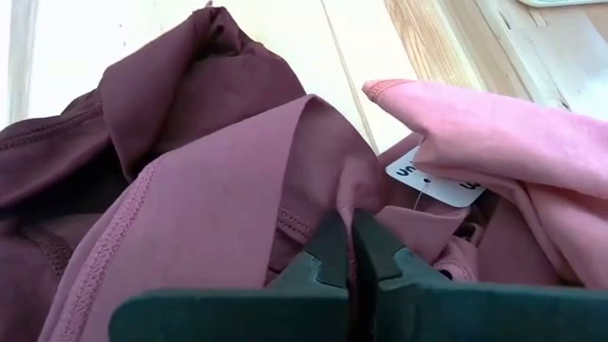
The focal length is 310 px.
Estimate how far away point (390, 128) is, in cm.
17.6
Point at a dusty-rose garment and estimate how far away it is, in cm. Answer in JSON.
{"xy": [184, 175], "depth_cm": 8.8}
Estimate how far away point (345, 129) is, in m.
0.116
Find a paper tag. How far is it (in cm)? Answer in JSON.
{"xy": [457, 193], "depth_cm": 11.0}
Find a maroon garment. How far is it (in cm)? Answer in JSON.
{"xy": [203, 79], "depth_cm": 13.3}
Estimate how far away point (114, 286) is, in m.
0.075
